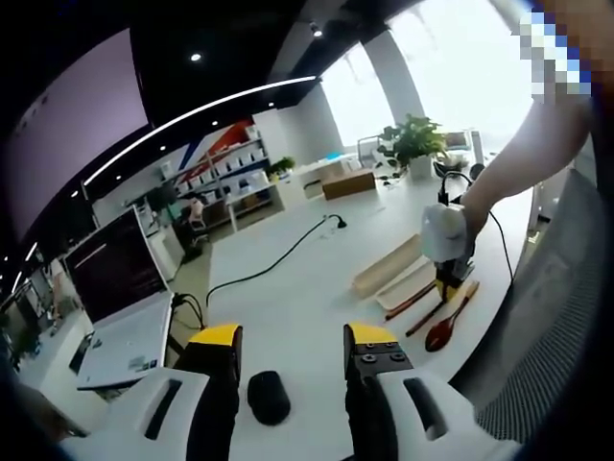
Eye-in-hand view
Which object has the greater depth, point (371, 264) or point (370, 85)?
Point (370, 85)
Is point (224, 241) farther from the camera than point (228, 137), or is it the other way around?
Point (228, 137)
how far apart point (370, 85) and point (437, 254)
148.6 in
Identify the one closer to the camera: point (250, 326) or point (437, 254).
Point (437, 254)
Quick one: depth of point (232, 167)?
194.1 in
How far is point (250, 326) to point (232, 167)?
204.4 in
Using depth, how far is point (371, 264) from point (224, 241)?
36.0 in
